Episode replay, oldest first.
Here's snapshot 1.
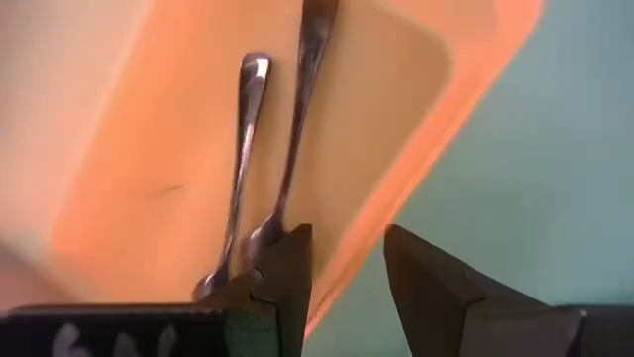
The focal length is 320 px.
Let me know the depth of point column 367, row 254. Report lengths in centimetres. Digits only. 17.8
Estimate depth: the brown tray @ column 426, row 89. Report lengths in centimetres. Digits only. 16.1
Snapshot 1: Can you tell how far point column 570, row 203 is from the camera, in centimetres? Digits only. 15.3
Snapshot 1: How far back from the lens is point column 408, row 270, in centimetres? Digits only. 8.3
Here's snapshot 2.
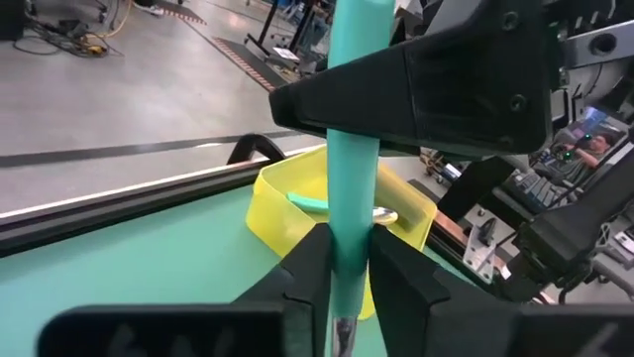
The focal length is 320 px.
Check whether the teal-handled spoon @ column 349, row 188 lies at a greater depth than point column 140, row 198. no
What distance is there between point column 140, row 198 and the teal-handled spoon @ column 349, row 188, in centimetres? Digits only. 26.2
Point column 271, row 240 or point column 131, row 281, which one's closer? point column 131, row 281
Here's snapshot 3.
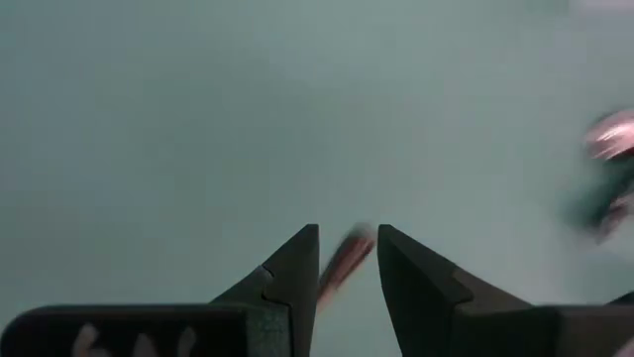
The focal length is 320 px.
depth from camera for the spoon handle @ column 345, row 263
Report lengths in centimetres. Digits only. 20.1
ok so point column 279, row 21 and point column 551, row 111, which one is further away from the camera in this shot point column 551, row 111
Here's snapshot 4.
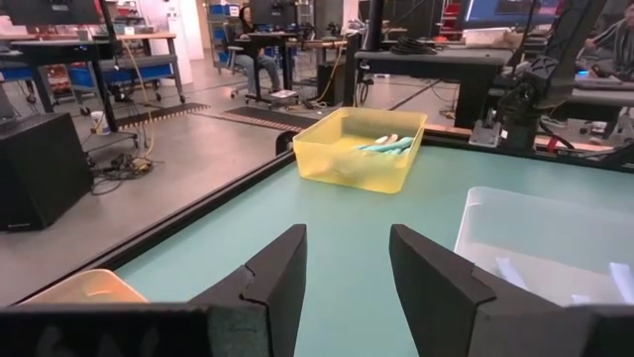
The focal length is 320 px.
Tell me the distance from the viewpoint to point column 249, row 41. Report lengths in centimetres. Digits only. 397.7
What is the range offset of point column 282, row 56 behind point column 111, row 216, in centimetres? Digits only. 223.9
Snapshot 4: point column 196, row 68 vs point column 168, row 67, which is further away point column 196, row 68
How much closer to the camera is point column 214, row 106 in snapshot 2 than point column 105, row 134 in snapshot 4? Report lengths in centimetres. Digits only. 90.4
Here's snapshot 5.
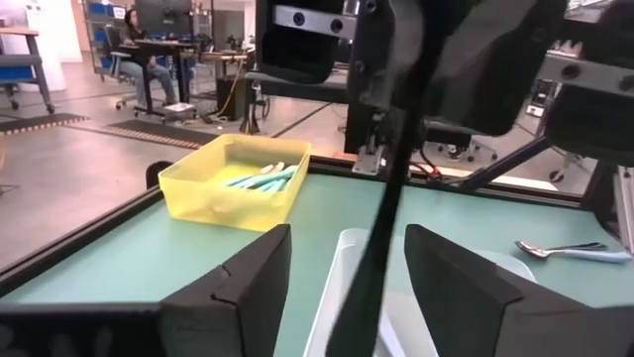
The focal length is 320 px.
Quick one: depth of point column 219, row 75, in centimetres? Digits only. 433.6
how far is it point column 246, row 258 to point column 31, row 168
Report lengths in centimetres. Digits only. 344.7
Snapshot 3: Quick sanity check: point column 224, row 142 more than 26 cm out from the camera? no
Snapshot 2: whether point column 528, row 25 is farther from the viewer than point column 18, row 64 no
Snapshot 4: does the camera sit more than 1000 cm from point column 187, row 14 no
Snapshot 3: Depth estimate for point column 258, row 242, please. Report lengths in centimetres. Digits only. 17.4
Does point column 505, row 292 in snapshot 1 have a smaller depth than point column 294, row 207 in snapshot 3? yes
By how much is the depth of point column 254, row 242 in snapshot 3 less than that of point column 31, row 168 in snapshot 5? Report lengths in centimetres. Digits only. 242.8
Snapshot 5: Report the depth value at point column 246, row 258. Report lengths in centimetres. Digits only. 7.8
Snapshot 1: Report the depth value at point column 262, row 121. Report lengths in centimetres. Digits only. 17.5
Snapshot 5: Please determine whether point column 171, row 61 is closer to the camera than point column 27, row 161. no
